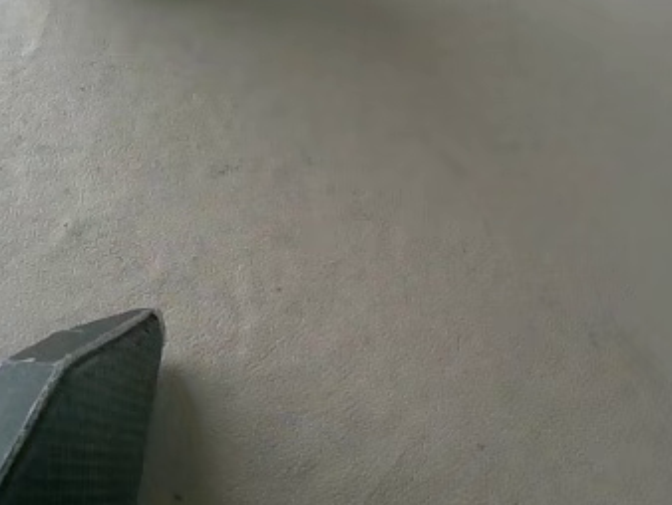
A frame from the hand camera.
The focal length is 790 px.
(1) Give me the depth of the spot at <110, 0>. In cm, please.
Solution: 15.5
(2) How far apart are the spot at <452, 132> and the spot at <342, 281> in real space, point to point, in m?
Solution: 0.041
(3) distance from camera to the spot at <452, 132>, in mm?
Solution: 143
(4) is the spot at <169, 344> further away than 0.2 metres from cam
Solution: Nope
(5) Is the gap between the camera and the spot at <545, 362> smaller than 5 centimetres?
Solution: Nope
